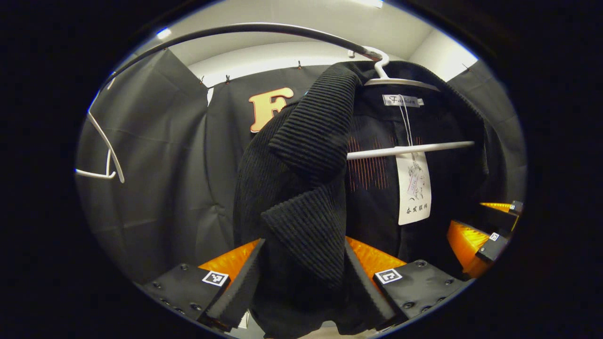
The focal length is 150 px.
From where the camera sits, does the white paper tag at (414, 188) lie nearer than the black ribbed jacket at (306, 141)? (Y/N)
N

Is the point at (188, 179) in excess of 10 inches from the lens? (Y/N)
Y

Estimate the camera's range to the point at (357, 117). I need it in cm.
Approximately 14.1 centimeters

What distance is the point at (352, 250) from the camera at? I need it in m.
Approximately 0.101 meters

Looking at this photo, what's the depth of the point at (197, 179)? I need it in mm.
Approximately 708 millimeters

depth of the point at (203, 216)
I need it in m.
Approximately 0.697 meters

